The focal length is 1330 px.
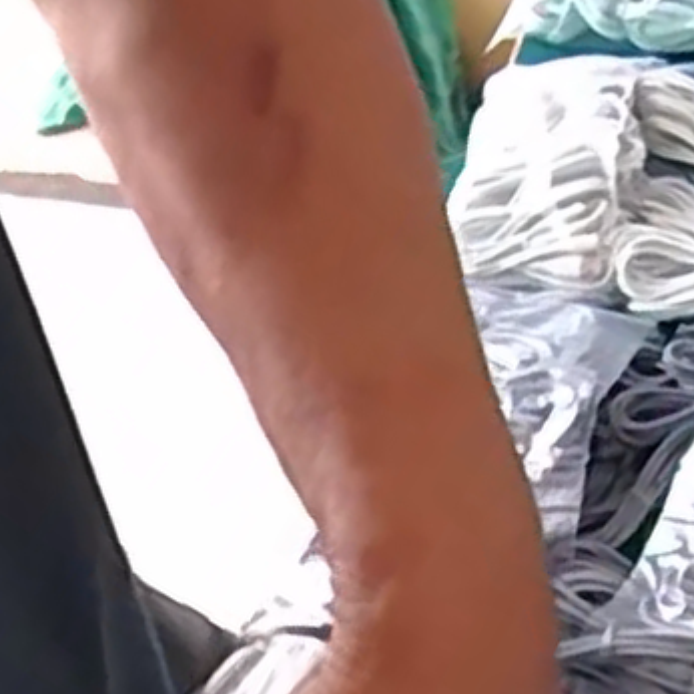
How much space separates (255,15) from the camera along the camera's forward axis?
0.330 metres

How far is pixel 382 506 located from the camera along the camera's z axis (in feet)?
0.969

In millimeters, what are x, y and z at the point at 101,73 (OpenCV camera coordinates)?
(-64, -72, 352)

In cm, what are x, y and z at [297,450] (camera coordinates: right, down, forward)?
(-1.1, 2.4, 32.0)

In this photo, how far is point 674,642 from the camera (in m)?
0.595

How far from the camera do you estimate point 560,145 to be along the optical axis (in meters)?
0.835

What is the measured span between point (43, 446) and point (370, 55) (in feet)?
0.424

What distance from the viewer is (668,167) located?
2.937 feet

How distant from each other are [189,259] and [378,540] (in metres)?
0.096

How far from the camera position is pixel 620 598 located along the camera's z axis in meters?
0.631

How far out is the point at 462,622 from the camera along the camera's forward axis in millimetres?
284

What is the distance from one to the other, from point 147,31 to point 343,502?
0.417 feet

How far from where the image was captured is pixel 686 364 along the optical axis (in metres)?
0.745

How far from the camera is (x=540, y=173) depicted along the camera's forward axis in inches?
32.79

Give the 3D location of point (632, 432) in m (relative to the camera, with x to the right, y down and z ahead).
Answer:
(0.158, 0.047, 0.727)
